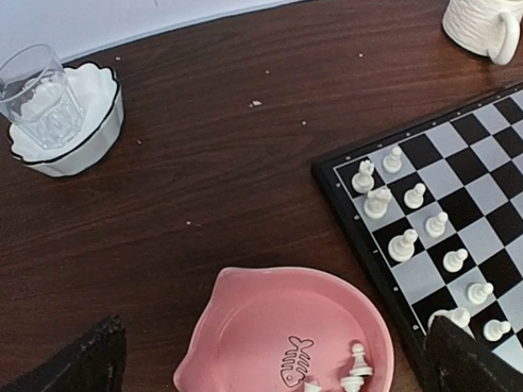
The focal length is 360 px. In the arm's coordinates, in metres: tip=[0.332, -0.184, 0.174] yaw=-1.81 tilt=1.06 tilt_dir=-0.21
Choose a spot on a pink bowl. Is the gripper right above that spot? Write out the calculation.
Pink bowl: at (276, 328)
Where the gripper would land: (290, 365)
Error right in the image ≈ -0.010 m
Error up in the image ≈ 0.026 m
Image right, in the arm's axes = (cos(yaw), sin(yaw)) = (cos(-1.81), sin(-1.81)) = (-0.237, -0.972)
Image up, in the arm's axes = (-sin(yaw), cos(yaw)) = (0.972, -0.237)
Move = error right × image right + error up × image up = -0.010 × (-0.237, -0.972) + 0.026 × (0.972, -0.237) = (0.028, 0.004) m
Goal = tip + move = (0.332, -0.184) + (0.028, 0.004) = (0.360, -0.180) m
Distance to move = √(0.028² + 0.004²) = 0.028 m
Lined up (within 0.02 m)? 0.028 ≥ 0.02, so no
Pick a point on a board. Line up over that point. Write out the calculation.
Board: at (499, 162)
Where the gripper would land: (290, 365)
Error right in the image ≈ 0.197 m
Error up in the image ≈ 0.152 m
Image right, in the arm's axes = (cos(yaw), sin(yaw)) = (cos(-1.81), sin(-1.81)) = (-0.237, -0.972)
Image up, in the arm's axes = (-sin(yaw), cos(yaw)) = (0.972, -0.237)
Move = error right × image right + error up × image up = 0.197 × (-0.237, -0.972) + 0.152 × (0.972, -0.237) = (0.101, -0.228) m
Goal = tip + move = (0.332, -0.184) + (0.101, -0.228) = (0.433, -0.412) m
Distance to move = √(0.101² + (-0.228)²) = 0.249 m
Already lined up (within 0.02 m)? 0.249 ≥ 0.02, so no
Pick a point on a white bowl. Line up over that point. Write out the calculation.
White bowl: at (95, 84)
Where the gripper would land: (290, 365)
Error right in the image ≈ -0.212 m
Error up in the image ≈ 0.265 m
Image right, in the arm's axes = (cos(yaw), sin(yaw)) = (cos(-1.81), sin(-1.81)) = (-0.237, -0.972)
Image up, in the arm's axes = (-sin(yaw), cos(yaw)) = (0.972, -0.237)
Move = error right × image right + error up × image up = -0.212 × (-0.237, -0.972) + 0.265 × (0.972, -0.237) = (0.308, 0.143) m
Goal = tip + move = (0.332, -0.184) + (0.308, 0.143) = (0.640, -0.041) m
Distance to move = √(0.308² + 0.143²) = 0.340 m
Already lined up (within 0.02 m)? 0.340 ≥ 0.02, so no
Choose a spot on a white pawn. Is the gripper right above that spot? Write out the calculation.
White pawn: at (361, 182)
Where the gripper would land: (290, 365)
Error right in the image ≈ 0.059 m
Error up in the image ≈ 0.135 m
Image right, in the arm's axes = (cos(yaw), sin(yaw)) = (cos(-1.81), sin(-1.81)) = (-0.237, -0.972)
Image up, in the arm's axes = (-sin(yaw), cos(yaw)) = (0.972, -0.237)
Move = error right × image right + error up × image up = 0.059 × (-0.237, -0.972) + 0.135 × (0.972, -0.237) = (0.117, -0.089) m
Goal = tip + move = (0.332, -0.184) + (0.117, -0.089) = (0.449, -0.273) m
Distance to move = √(0.117² + (-0.089)²) = 0.147 m
Lined up (within 0.02 m)? 0.147 ≥ 0.02, so no
